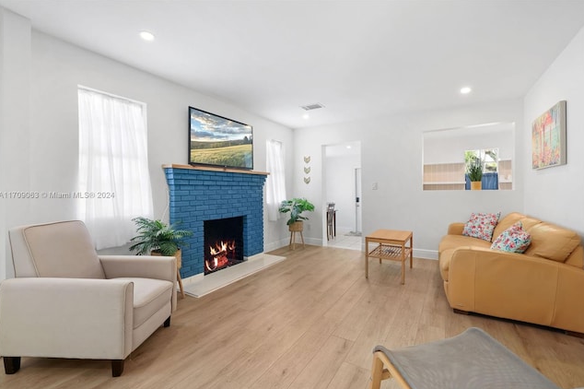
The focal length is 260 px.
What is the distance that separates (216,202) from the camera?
3.85 m

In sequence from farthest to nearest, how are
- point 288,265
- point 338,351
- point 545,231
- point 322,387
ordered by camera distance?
point 288,265 → point 545,231 → point 338,351 → point 322,387

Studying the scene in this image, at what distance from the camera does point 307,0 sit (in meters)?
1.93

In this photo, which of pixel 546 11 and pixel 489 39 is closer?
pixel 546 11

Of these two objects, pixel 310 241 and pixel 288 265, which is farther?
pixel 310 241

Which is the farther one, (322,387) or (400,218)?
(400,218)

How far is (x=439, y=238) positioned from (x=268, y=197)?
124 inches

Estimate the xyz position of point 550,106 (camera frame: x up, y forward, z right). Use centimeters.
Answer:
(99, 293, 291)

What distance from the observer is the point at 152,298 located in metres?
1.89

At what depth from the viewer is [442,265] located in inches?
110

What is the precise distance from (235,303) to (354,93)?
3.19m

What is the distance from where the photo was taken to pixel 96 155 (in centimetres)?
263

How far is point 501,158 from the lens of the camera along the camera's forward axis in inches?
233

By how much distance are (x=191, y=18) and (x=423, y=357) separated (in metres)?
2.79

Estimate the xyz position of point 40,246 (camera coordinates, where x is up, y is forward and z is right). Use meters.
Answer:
(-0.37, 1.82, -1.77)

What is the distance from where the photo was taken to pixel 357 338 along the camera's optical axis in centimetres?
209

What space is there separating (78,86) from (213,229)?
2.36 m

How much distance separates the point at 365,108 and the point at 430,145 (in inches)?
122

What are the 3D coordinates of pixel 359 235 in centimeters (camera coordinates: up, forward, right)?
(-113, 713, 186)

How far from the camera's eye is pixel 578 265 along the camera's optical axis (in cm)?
214

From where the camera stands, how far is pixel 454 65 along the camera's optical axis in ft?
9.61

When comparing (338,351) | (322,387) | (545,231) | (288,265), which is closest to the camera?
(322,387)

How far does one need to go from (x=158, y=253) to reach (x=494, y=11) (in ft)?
12.2
